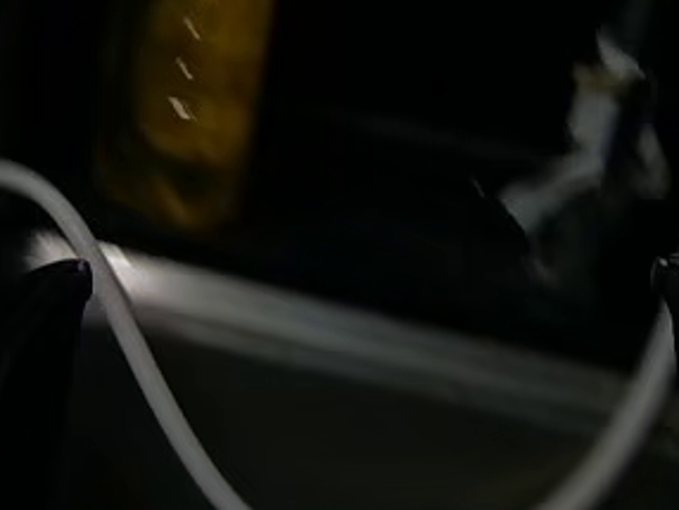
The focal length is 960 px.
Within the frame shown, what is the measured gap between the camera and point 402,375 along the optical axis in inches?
17.59

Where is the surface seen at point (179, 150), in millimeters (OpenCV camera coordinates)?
(-82, -55, 486)

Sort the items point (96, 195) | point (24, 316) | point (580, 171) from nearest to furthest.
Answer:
1. point (24, 316)
2. point (580, 171)
3. point (96, 195)

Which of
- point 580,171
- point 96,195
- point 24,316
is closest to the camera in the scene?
point 24,316

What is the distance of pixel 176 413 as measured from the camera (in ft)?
1.42

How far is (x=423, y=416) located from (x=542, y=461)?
5.6 centimetres

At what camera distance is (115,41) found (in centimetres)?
48.6

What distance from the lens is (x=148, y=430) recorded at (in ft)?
1.48

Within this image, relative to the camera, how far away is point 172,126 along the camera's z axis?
1.591 feet

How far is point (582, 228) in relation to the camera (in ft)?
1.42

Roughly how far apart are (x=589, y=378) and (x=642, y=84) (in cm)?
13.4

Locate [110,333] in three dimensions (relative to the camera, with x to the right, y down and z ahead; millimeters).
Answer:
(-105, 35, 441)

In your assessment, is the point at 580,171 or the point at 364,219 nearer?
the point at 580,171

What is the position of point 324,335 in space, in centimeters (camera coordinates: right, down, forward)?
(-0.8, 3.6, 45.1)

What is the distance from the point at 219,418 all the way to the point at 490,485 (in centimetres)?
12.8

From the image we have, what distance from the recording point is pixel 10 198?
0.47m

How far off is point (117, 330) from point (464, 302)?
162 millimetres

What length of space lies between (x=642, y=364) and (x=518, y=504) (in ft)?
0.28

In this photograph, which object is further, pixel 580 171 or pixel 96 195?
pixel 96 195

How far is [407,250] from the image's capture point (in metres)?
0.49

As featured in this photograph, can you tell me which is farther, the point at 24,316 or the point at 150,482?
the point at 150,482

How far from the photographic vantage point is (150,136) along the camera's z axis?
1.608ft

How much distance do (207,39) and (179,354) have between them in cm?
15.4
